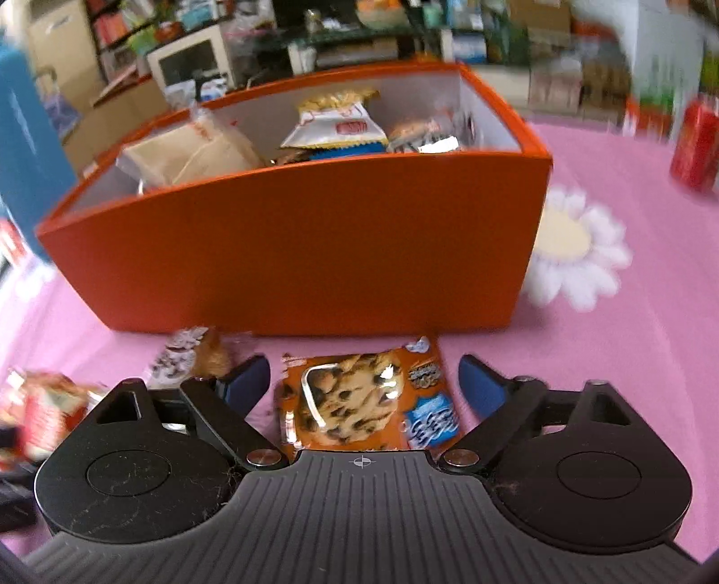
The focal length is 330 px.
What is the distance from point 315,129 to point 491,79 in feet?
4.474

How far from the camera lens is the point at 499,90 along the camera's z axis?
1.199 meters

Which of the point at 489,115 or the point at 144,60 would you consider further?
the point at 144,60

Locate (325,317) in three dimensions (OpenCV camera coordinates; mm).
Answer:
(-21, 18, 168)

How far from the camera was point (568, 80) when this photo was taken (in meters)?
1.085

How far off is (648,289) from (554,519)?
0.212 metres

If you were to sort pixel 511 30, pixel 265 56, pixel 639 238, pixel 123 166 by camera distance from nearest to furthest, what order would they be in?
pixel 123 166, pixel 639 238, pixel 511 30, pixel 265 56

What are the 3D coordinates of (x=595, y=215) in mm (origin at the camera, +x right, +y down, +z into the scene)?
(190, -55, 228)

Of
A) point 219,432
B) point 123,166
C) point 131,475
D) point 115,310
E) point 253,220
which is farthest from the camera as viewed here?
point 115,310

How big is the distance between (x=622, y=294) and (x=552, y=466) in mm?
181

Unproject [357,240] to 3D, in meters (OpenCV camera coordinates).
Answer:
(-0.003, -0.016, 0.129)

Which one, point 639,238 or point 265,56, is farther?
point 265,56

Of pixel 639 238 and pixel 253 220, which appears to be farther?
pixel 639 238

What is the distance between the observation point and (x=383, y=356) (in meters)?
0.138

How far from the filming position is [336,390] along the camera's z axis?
0.131m

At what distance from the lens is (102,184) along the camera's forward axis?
196mm

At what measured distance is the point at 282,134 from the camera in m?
0.260

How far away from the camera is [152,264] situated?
0.146 metres

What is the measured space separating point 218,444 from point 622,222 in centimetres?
30.5

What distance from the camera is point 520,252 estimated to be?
129 mm

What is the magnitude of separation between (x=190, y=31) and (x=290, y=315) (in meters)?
1.806

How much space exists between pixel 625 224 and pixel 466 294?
0.627ft

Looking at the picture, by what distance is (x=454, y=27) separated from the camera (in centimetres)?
108.4
